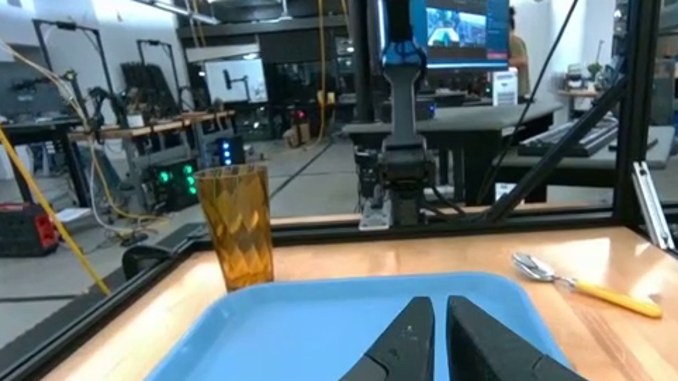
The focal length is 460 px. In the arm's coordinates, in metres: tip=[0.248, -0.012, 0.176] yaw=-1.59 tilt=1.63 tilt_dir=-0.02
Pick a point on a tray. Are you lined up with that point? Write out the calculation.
Tray: pixel (296, 339)
Going straight down, the gripper lands: below the picture
Error right in the picture ~ -0.135 m
Error up in the picture ~ 0.340 m
Picture right, in the arm's axes = (cos(yaw), sin(yaw)) = (cos(-1.59), sin(-1.59)) = (-0.019, -1.000)
Picture up, in the arm's axes = (-sin(yaw), cos(yaw)) = (1.000, -0.019)
Move = error right * picture right + error up * picture up = -0.135 * (-0.019, -1.000) + 0.340 * (1.000, -0.019) = (0.343, 0.129) m
Goal = tip + move = (0.248, -0.012) + (0.343, 0.129) = (0.591, 0.117) m
Length of the move = sqrt(0.343**2 + 0.129**2) = 0.366 m
Lined up (within 0.02 m)? 0.366 >= 0.02, so no
